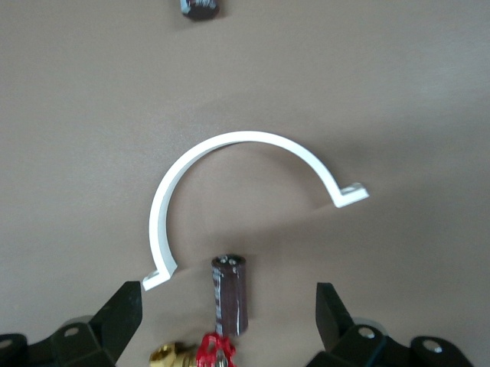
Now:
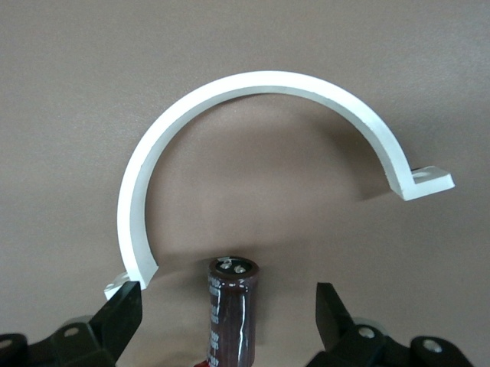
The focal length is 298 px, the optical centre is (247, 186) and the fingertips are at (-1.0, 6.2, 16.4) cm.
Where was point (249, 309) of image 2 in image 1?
[241, 288]
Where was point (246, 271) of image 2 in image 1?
[237, 263]
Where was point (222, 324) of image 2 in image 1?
[223, 301]
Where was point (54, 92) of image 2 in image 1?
[102, 150]
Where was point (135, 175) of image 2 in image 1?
[160, 203]
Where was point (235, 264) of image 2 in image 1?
[229, 259]
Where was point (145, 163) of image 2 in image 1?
[165, 195]
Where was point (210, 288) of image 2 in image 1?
[213, 276]
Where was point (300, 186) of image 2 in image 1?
[271, 202]
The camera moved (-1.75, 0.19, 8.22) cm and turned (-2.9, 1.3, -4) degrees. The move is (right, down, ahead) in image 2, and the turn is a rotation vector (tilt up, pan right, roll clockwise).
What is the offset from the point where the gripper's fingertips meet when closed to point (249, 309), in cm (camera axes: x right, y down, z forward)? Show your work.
Match in image 1: (241, 288)
Lens distortion: small
Without the rotation = (241, 288) rotated by (2.9, -1.3, 4) degrees = (228, 271)
Shift in y = 271 - 309 = -38 px
Pixels from centre = 271 - 186 = 85 px
Depth = (focal length * move down - pixels from centre * move ahead) / shift = (298 * 0.19 - 85 * 8.22) / (-38) = (56.62 - 698.7) / (-38) = -642.08 / (-38) = 16.9 cm
Right of the camera = (x - centre x) * depth / focal length = (249 - 247) * 16.9 / 298 = 0.1 cm
Down from the camera = (y - centre y) * depth / focal length = (309 - 186) * 16.9 / 298 = 7.0 cm
Offset = (right, down, depth) - fingertips = (0.1, 7.0, 16.9) - (-1.0, 6.2, 16.4) = (1.1, 0.8, 0.5) cm
Between the fingers? yes
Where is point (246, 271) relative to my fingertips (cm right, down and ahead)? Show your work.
Match in image 1: (237, 263)
Lens distortion: small
Without the rotation = (237, 263) rotated by (2.9, -1.3, 4) degrees = (226, 246)
Shift in y = 246 - 271 = -25 px
Pixels from centre = 246 - 186 = 60 px
Depth = (focal length * move down - pixels from centre * move ahead) / shift = (298 * 0.19 - 60 * 8.22) / (-25) = (56.62 - 493.2) / (-25) = -436.58 / (-25) = 17.5 cm
Right of the camera = (x - centre x) * depth / focal length = (246 - 247) * 17.5 / 298 = -0.1 cm
Down from the camera = (y - centre y) * depth / focal length = (271 - 186) * 17.5 / 298 = 5.0 cm
Offset = (right, down, depth) - fingertips = (-0.1, 5.0, 17.5) - (-1.0, 6.2, 16.4) = (0.9, -1.2, 1.1) cm
Between the fingers? maybe
